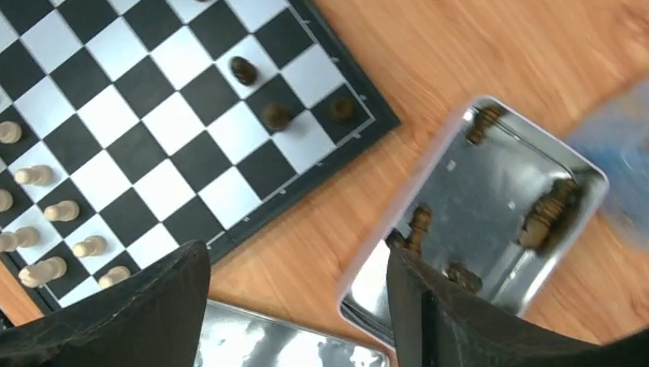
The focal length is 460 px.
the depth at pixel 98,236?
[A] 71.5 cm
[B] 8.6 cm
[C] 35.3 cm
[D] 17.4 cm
C
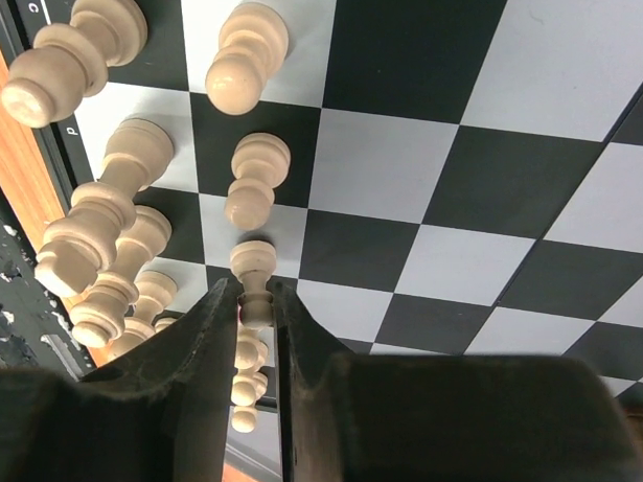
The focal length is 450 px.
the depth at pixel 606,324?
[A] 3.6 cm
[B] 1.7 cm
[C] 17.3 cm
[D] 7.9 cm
C
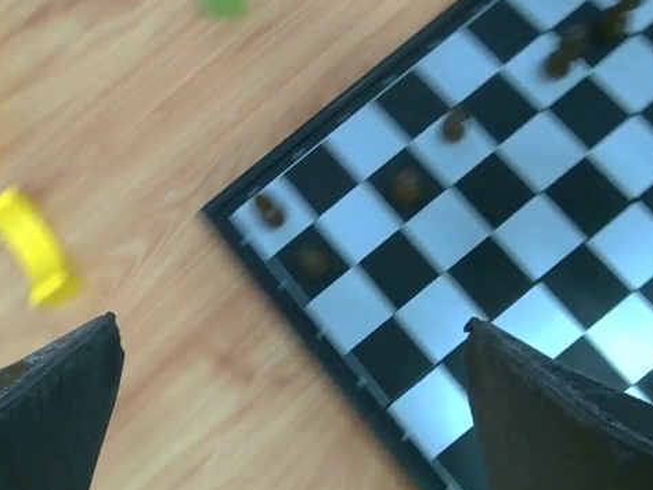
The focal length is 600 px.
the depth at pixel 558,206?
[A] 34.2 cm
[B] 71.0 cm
A
